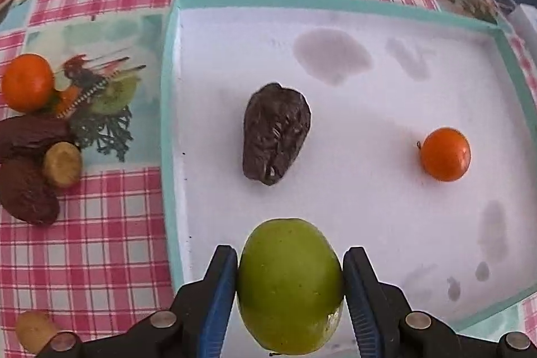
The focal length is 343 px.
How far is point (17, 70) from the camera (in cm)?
16.3
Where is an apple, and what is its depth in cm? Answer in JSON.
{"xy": [290, 288], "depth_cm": 10.1}
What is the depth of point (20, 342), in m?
0.13
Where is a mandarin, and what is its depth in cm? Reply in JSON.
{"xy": [445, 154], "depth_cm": 20.5}
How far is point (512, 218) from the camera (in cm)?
23.6
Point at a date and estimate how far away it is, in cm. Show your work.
Location: (276, 141)
Edges: (253, 181), (289, 87)
Span in pixels = √((289 − 253)² + (181 − 87)²) = 101 px
Physical span ≈ 5.6 cm
Depth = focal length × physical span / span in pixels = 343 × 5.6 / 101 = 19.0 cm
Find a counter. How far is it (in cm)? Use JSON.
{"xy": [102, 235], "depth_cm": 17.6}
